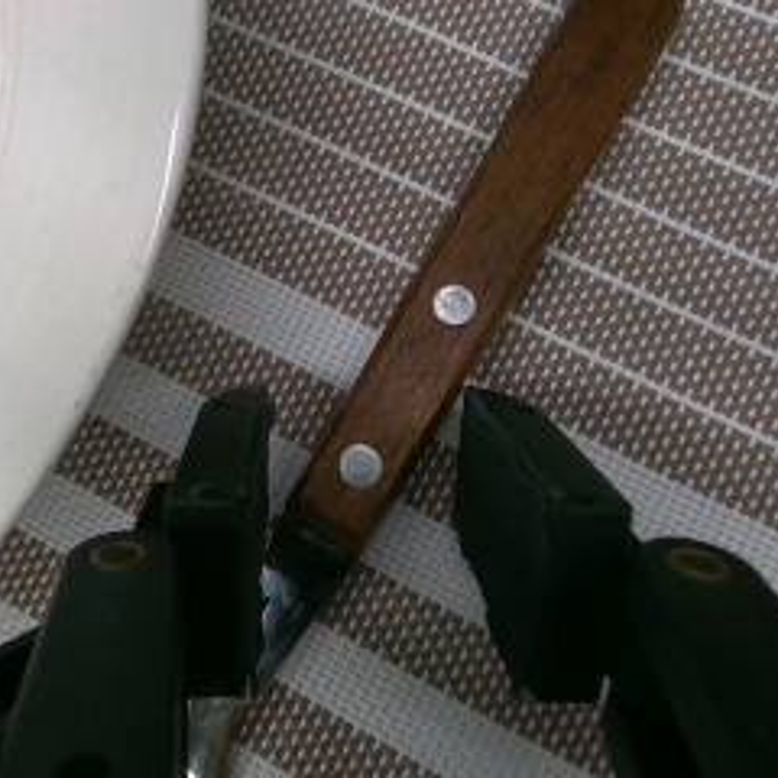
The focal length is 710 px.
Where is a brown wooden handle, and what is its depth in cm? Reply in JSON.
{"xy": [611, 37], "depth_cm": 9.2}
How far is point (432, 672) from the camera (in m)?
0.11
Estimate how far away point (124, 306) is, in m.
0.09
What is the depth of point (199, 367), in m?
0.12
